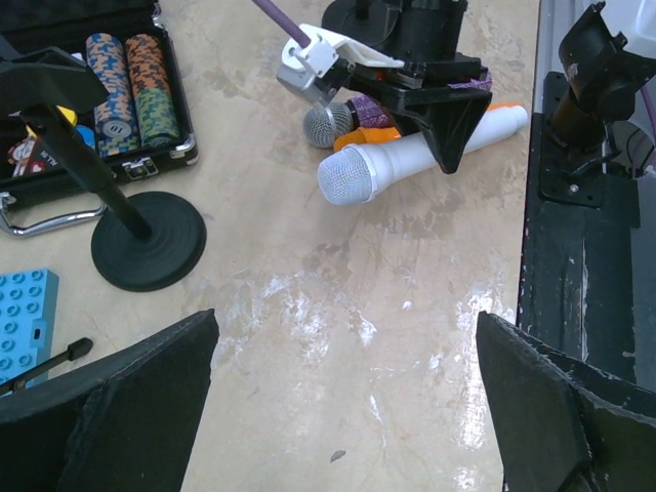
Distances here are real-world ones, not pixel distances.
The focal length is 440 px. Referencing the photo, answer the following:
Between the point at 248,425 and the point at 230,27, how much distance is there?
0.51 metres

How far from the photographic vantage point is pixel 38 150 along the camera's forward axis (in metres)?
0.50

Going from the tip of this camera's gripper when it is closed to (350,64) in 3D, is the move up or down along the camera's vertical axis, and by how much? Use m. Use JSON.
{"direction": "up", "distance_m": 0.146}

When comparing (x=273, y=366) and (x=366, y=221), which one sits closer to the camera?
(x=273, y=366)

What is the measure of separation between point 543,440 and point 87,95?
0.29 m

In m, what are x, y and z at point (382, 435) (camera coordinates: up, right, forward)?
(-0.164, 0.048, 0.377)

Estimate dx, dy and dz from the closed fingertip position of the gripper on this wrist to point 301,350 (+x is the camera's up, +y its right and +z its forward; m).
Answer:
(-0.071, -0.030, 0.266)

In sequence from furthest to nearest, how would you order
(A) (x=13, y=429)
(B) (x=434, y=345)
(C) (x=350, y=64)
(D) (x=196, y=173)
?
(D) (x=196, y=173), (B) (x=434, y=345), (C) (x=350, y=64), (A) (x=13, y=429)

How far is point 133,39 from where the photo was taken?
541 mm

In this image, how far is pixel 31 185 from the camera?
46.5cm

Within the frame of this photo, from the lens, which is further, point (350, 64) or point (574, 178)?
point (574, 178)

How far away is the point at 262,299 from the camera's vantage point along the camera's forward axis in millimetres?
437

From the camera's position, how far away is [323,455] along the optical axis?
37.3 centimetres

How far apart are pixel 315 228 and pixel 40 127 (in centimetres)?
24.8

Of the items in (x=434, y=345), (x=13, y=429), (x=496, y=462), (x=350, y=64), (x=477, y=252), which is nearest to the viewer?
(x=13, y=429)

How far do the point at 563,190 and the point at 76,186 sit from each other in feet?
1.71

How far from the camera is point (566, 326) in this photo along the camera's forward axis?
40.6 centimetres

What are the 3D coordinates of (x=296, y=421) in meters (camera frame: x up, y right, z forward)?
(-0.153, -0.026, 0.386)

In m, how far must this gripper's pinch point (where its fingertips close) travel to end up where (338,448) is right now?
0.27

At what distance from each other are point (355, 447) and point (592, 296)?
0.27 meters

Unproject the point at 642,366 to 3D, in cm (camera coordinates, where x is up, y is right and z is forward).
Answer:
(-11.3, 29.5, 38.3)

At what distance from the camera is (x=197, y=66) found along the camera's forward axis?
1.916 feet

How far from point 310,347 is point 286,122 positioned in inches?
10.84

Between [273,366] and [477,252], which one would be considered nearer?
[273,366]

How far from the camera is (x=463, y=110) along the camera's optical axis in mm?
341

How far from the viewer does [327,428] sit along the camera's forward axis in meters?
0.38

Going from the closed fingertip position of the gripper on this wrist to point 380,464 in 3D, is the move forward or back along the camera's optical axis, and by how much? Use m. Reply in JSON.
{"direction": "forward", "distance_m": 0.219}
